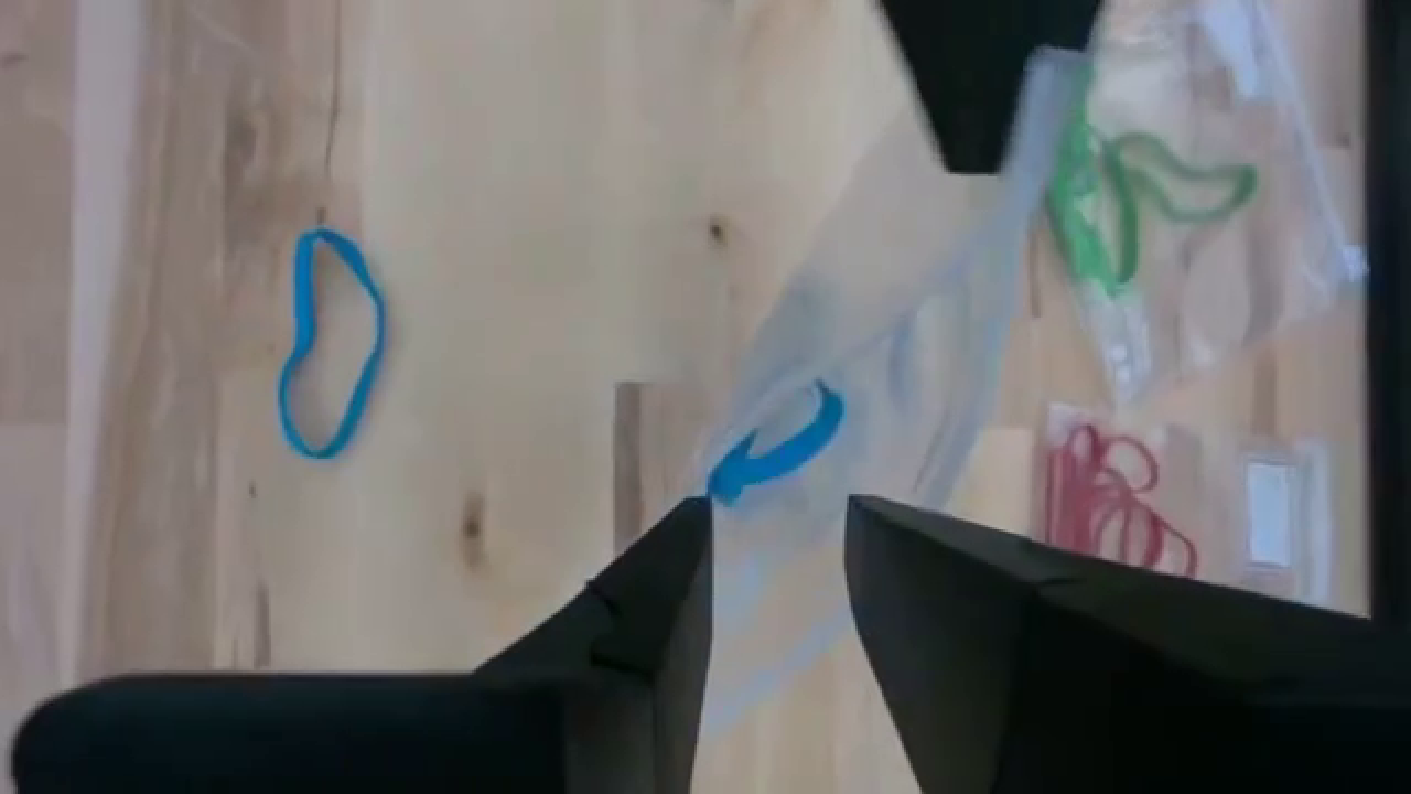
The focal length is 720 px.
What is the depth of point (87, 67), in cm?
23.4
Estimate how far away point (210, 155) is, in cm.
24.1
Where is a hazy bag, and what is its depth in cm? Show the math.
Pixel: (860, 400)
Edge pixels: (760, 331), (978, 432)
Size in pixels = √((978 - 760)² + (432 - 331)²) = 240 px
Real size ≈ 10.2 cm
Depth = focal length · real size / size in pixels = 720 · 10.2 / 240 = 30.6 cm
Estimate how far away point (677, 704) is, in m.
0.07
